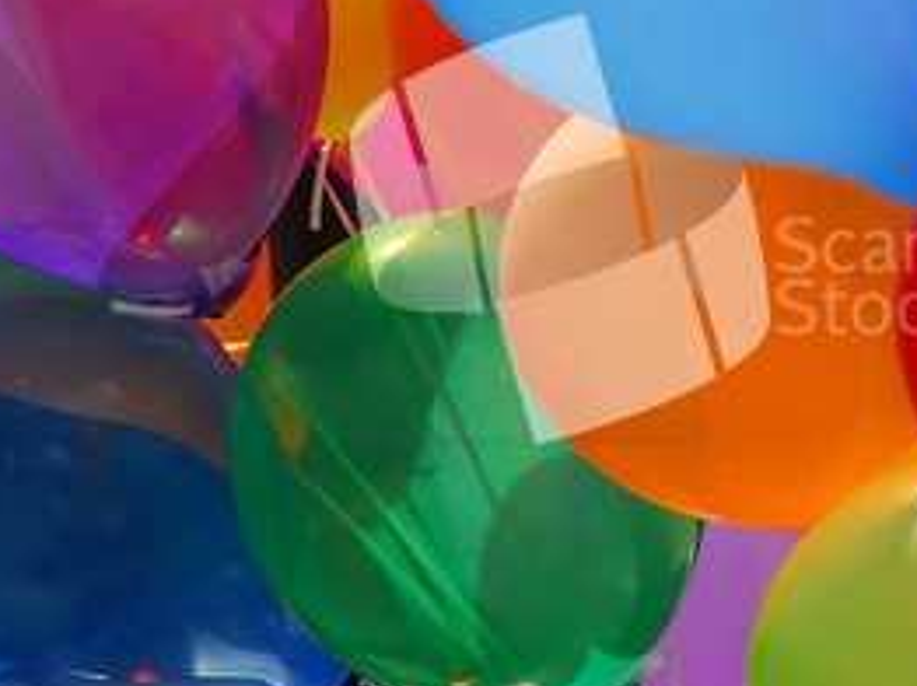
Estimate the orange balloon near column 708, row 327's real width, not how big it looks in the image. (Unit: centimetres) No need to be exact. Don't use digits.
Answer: twenty-one centimetres
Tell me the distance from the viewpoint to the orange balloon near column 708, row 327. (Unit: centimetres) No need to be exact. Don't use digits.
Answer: one hundred fourteen centimetres
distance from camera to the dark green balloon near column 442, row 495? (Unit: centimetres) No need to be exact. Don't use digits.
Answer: one hundred eighteen centimetres
